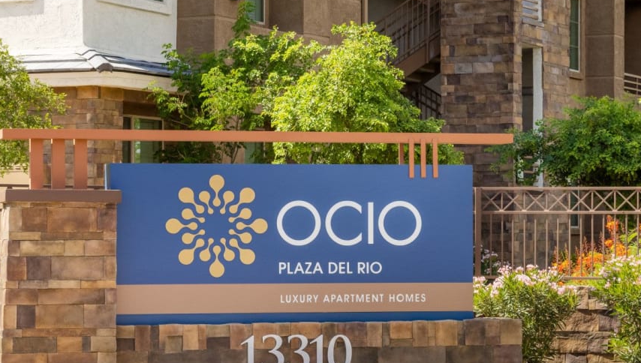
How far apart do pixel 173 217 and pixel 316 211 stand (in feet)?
4.82

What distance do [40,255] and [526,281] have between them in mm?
5115

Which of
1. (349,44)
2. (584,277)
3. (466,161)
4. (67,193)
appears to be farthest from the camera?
(466,161)

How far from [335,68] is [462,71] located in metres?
7.01

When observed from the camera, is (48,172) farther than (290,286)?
Yes

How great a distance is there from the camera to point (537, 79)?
27.0m

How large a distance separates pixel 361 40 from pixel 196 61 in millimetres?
2804

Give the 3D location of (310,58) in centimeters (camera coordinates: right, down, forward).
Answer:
(-16, -197, 2161)

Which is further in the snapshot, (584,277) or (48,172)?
(48,172)

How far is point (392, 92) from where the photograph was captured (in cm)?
2080

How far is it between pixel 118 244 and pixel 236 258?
120 centimetres

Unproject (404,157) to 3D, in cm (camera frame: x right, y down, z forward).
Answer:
(134, -38, 2156)

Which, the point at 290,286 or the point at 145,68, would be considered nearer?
the point at 290,286

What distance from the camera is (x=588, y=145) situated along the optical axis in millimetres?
23966

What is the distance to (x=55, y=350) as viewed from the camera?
13.0m

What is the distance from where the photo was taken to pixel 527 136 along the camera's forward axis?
81.8 feet

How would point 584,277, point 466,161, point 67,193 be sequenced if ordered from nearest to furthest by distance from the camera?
point 67,193
point 584,277
point 466,161

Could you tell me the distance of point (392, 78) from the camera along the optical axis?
795 inches

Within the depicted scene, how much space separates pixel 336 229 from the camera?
1380 cm

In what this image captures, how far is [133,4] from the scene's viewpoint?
21097 mm

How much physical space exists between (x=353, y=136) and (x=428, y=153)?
9851 millimetres

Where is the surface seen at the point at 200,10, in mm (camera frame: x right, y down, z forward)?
(-1961, -2810, 22006)

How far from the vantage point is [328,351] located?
44.7ft
